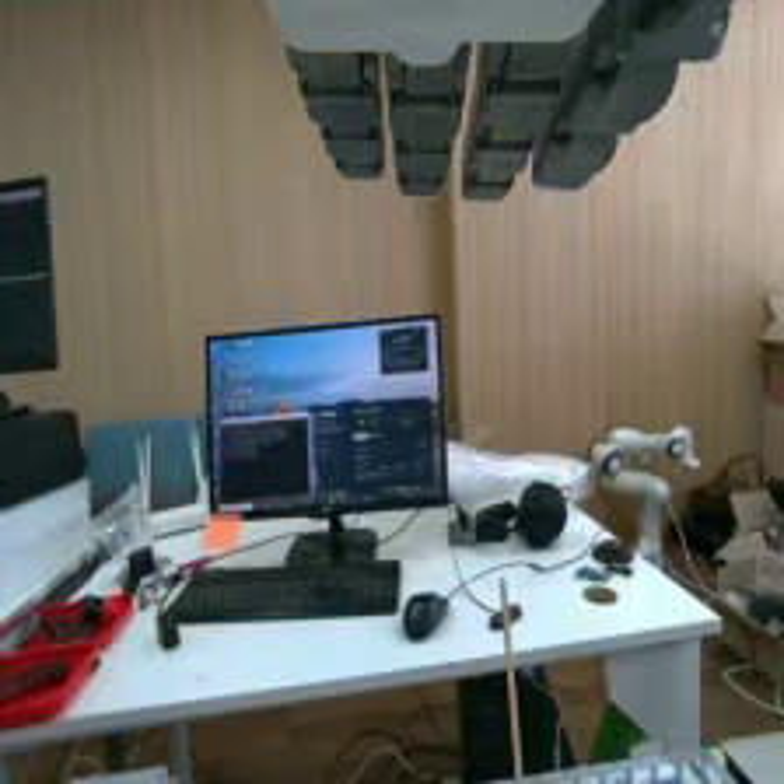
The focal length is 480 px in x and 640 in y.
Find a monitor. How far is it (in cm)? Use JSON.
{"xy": [334, 421], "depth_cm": 107.0}
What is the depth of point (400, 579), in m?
0.944
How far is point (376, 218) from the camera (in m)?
2.696
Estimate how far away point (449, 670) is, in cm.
72.4
